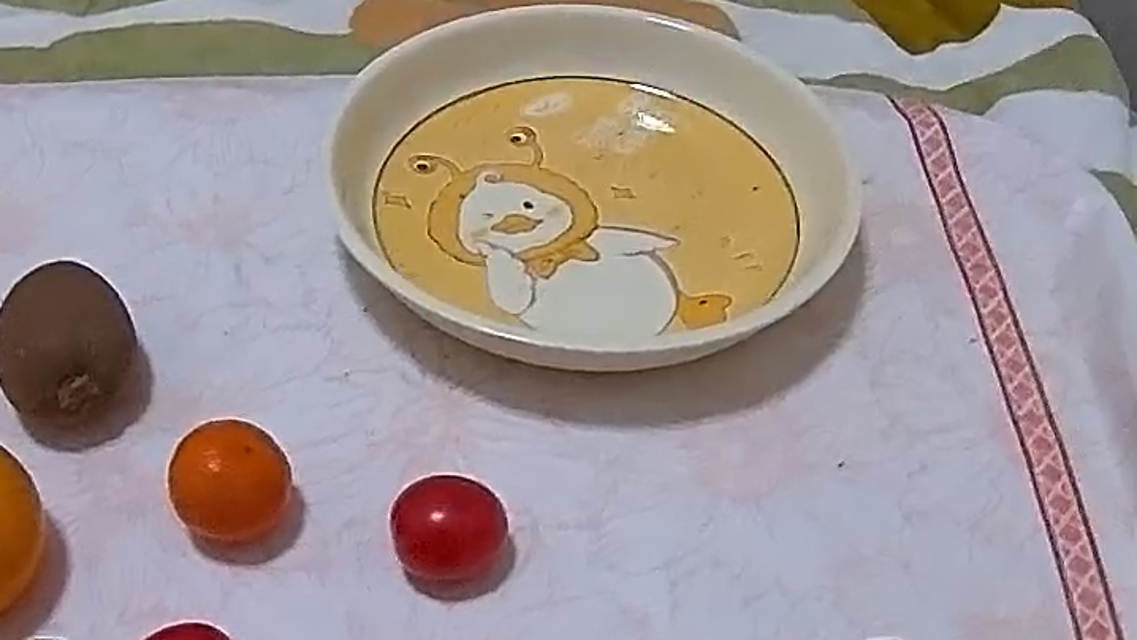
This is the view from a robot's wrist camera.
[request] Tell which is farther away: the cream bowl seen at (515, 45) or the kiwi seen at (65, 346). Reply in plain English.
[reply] The more distant is the cream bowl.
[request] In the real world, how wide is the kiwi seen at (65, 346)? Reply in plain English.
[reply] roughly 5.1 cm
